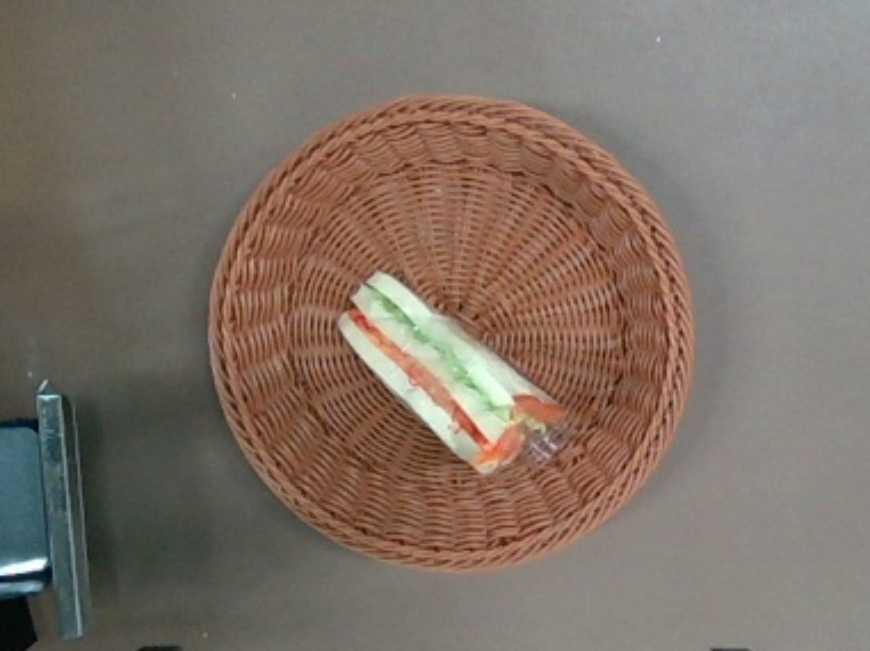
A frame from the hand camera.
the metal bracket z distance from camera	55.3 centimetres
lens-to-basket distance	57.0 centimetres
the basket - width	29.1 centimetres
